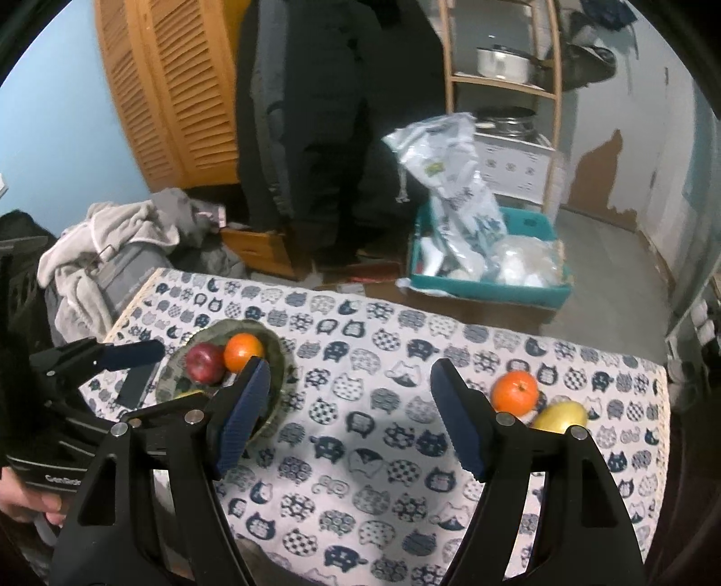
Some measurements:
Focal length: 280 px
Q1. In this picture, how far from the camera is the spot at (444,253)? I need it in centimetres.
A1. It's 58.7cm away.

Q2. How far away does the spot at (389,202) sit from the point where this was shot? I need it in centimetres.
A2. I'd estimate 62.2cm.

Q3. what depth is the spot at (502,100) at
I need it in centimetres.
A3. 65.5cm.

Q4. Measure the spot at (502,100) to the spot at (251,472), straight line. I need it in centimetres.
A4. My estimate is 113.9cm.

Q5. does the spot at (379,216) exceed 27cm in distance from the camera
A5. Yes

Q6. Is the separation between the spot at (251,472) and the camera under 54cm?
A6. Yes

